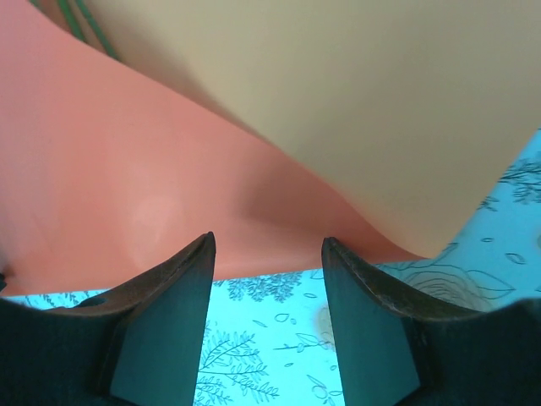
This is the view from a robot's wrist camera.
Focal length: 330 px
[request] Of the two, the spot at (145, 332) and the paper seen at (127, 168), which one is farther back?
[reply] The paper seen at (127, 168).
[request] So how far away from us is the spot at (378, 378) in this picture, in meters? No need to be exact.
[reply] 0.07 meters from the camera.
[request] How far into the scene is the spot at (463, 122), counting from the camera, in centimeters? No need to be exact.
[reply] 12 centimeters from the camera.
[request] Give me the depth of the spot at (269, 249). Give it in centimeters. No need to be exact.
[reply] About 16 centimeters.
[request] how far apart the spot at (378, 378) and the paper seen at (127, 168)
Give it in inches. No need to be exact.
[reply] They're about 7 inches apart.
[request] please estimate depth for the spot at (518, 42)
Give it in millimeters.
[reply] Roughly 106 millimeters.
